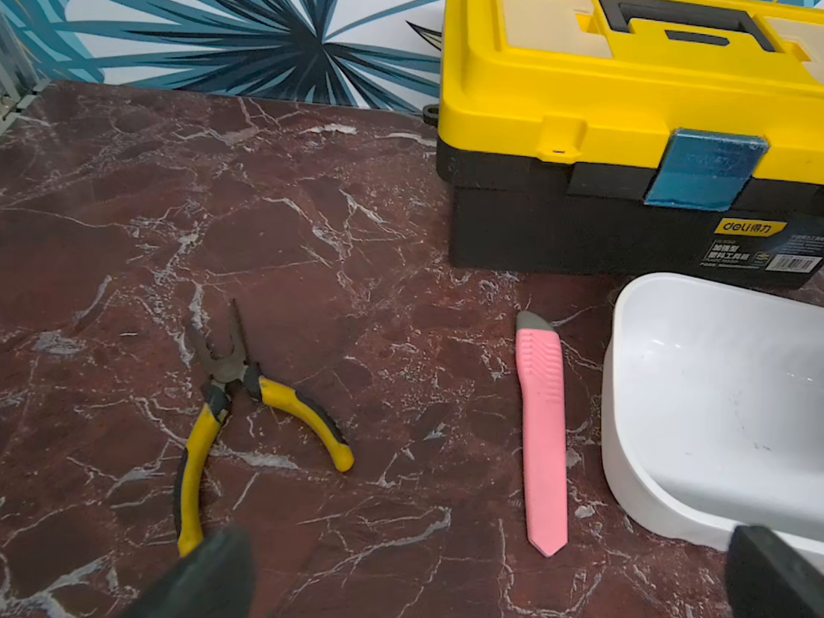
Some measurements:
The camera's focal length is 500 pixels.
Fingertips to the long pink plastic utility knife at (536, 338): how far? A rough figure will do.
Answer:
around 285 mm
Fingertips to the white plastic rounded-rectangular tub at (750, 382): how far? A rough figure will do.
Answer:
around 362 mm
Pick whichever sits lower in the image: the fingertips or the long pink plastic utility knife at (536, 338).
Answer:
the fingertips
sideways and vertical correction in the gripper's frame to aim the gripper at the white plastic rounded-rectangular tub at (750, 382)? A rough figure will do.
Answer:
205 mm to the right, 166 mm down
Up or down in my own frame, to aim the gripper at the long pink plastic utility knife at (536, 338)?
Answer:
down
